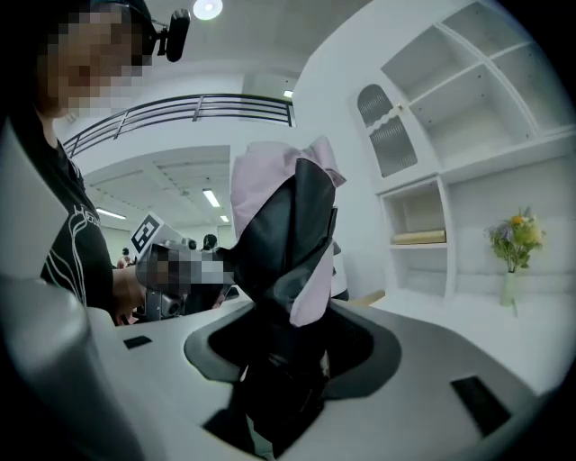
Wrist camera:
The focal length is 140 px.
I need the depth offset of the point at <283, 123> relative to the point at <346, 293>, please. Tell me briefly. Estimated 42.1 inches.
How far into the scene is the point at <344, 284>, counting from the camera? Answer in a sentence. That's 39.3 inches.
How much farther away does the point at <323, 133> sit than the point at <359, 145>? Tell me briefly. Looks like 17.1 inches.
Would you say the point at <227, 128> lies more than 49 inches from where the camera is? Yes
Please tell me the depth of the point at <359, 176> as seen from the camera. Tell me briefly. 39.5 inches, roughly.
